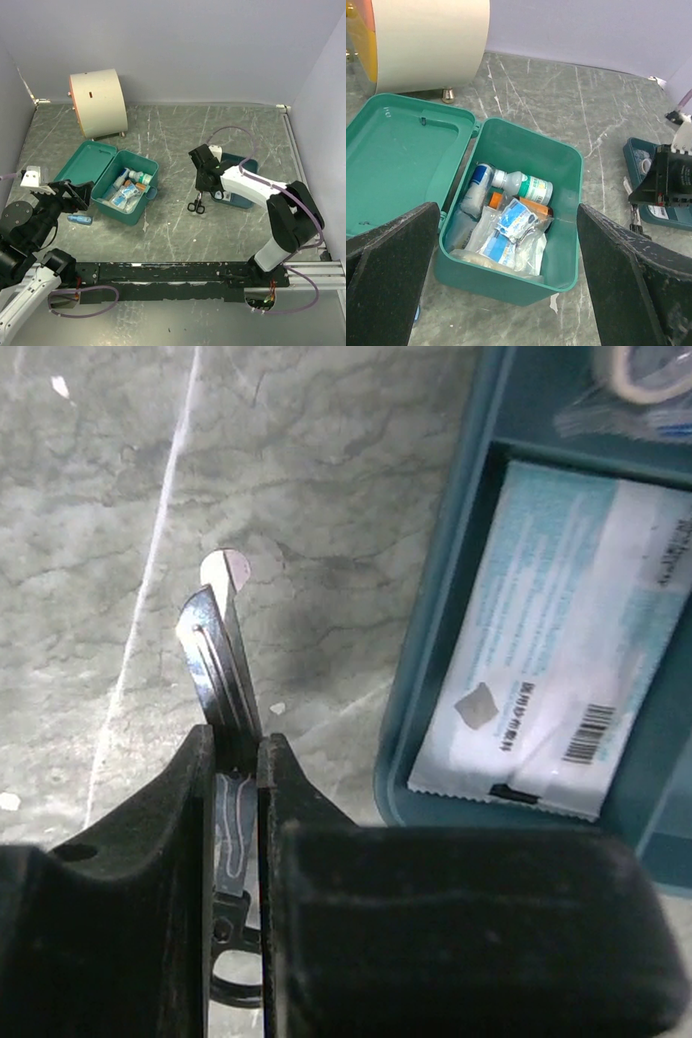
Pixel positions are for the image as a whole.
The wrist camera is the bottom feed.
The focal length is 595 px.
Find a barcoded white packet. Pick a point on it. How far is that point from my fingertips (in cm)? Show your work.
Where the fingertips would meet: at (255, 738), depth ≈ 14.9 cm
Barcoded white packet: at (567, 639), depth ≈ 16.4 cm
Ahead = object depth − fingertip depth = 16.4 − 14.9 = 1.5 cm
Right of the fingertips ≈ 8.7 cm
Down from the fingertips ≈ -2.6 cm
Total distance = √(ahead² + right² + down²) = √(1.5² + 8.7² + (-2.6)²) = 9.2 cm
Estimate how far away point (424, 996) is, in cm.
2.9
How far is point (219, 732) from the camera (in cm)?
14.8
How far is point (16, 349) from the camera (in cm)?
15.4
